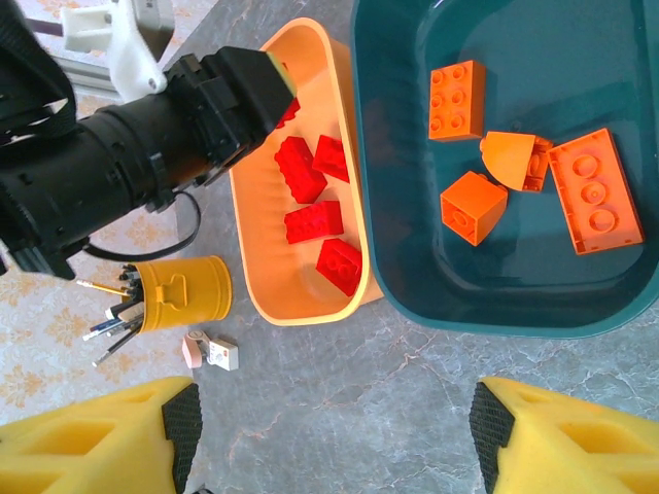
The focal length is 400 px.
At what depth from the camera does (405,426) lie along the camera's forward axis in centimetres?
34.3

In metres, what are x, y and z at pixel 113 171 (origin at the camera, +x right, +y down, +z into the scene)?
(-0.113, -0.037, 0.205)

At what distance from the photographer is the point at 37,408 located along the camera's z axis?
1.873 feet

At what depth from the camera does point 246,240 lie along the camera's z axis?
394 millimetres

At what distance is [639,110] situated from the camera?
212 mm

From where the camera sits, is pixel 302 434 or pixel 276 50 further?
pixel 302 434

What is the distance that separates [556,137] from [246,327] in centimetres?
41.3

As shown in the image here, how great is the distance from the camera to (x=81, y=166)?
19.4 centimetres

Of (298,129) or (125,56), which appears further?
(298,129)

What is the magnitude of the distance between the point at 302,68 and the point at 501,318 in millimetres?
287

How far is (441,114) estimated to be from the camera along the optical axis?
0.278 metres

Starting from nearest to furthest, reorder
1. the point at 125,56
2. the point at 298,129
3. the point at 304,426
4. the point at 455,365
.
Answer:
1. the point at 125,56
2. the point at 455,365
3. the point at 298,129
4. the point at 304,426

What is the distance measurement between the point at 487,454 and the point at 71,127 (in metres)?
0.222

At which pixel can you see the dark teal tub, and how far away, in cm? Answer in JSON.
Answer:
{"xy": [412, 215], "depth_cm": 29.4}

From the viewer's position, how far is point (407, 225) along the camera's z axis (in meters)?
0.290

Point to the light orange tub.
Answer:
[347,165]

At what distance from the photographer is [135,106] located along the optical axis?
0.224 m

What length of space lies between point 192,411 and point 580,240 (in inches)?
8.80

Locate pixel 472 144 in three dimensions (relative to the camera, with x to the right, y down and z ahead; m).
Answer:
(0.097, -0.070, 0.282)
